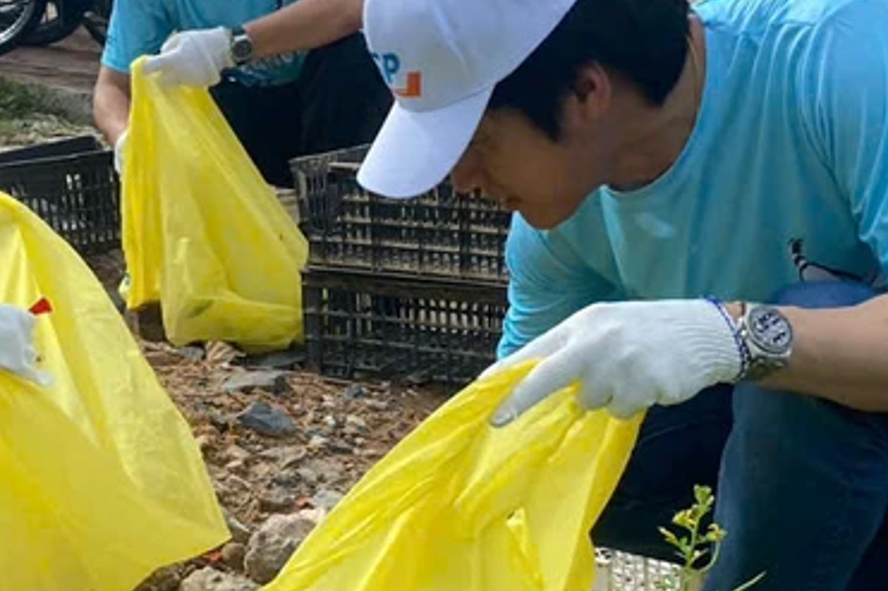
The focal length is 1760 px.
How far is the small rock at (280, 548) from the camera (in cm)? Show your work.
Edge pixels: (313, 507), (253, 582)
Actual size: about 14.2 cm
Size in the image = sqrt((313 - 253)^2 + (582 - 507)^2) = 96 px
Distance = focal length * actual size / size in the image = 1760 * 14.2 / 96 = 260.3 cm
